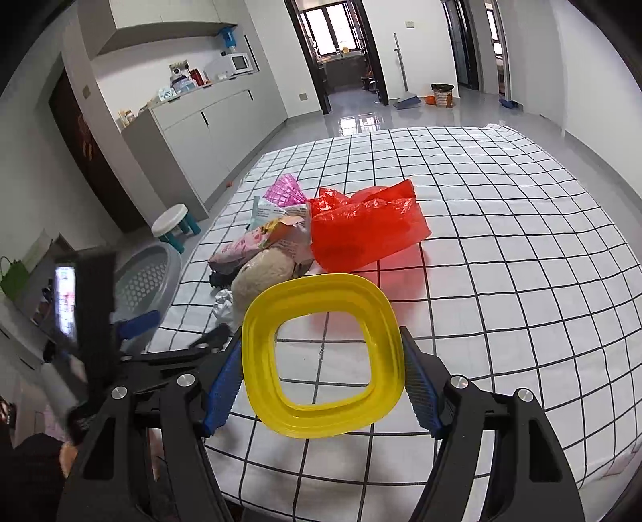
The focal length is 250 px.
| farther from lens, the point at (x=354, y=385) or the point at (x=313, y=337) | the point at (x=313, y=337) |
| measured depth of the point at (x=218, y=162) | 154.6 cm |
| camera depth of the point at (x=291, y=299) | 11.5 cm |
| distance camera to the point at (x=272, y=267) | 21.4 cm |
| viewer distance to the point at (x=400, y=264) | 24.2 cm |
| estimated depth of the point at (x=389, y=419) | 15.1 cm |
